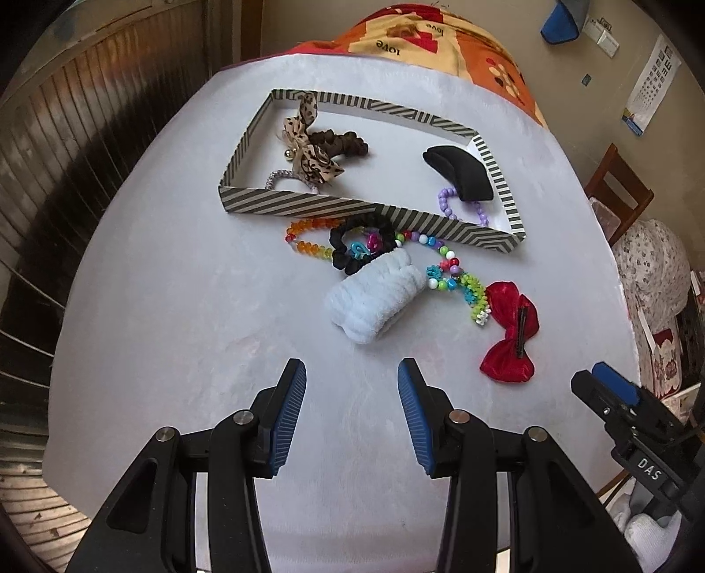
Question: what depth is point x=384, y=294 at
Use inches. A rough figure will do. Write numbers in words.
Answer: Eight inches.

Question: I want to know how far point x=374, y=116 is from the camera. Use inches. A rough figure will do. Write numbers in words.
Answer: Fourteen inches.

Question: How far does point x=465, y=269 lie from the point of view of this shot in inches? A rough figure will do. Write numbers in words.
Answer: Ten inches.

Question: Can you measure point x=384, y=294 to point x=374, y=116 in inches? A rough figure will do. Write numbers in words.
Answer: Twelve inches.

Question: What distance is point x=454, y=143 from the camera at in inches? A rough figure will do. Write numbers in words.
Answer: Fifteen inches.

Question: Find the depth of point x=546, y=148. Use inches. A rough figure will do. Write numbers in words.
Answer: Seventeen inches.

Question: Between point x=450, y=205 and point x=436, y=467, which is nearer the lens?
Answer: Point x=436, y=467.

